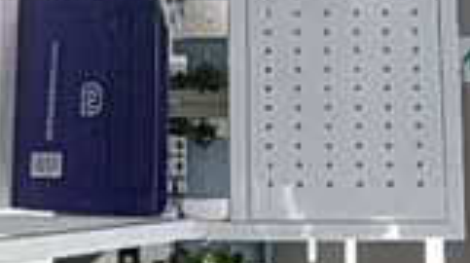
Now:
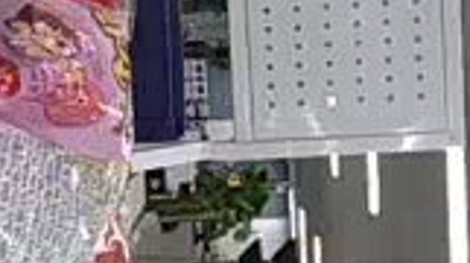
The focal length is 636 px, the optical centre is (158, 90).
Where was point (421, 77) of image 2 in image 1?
[421, 164]
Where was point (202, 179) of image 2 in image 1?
[178, 258]
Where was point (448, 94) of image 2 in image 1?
[447, 183]
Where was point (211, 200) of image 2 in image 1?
out of view
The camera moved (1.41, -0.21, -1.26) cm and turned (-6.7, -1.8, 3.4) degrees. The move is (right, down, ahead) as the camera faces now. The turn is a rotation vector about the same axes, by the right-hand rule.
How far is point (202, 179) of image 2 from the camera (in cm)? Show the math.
In image 1: (178, 258)
Lens distortion: small
Without the rotation = (178, 258) rotated by (6.7, 1.8, -3.4) degrees = (205, 179)
Shift in x = 205 − 202 = 3 px, too small to triangulate
Estimated depth ≈ 913.3 cm
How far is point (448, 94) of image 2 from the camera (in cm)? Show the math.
In image 1: (447, 183)
Lens distortion: small
Without the rotation = (447, 183) rotated by (6.7, 1.8, -3.4) degrees = (472, 91)
Shift in x = 472 − 448 = 24 px
Pixels from centre = 472 − 158 = 314 px
Depth = (focal length × move right − pixels from centre × move ahead) / shift = (636 × 1.41 − 314 × (-1.26)) / 24 = (896.76 − (-395.64)) / 24 = 1292.4 / 24 = 53.9 cm
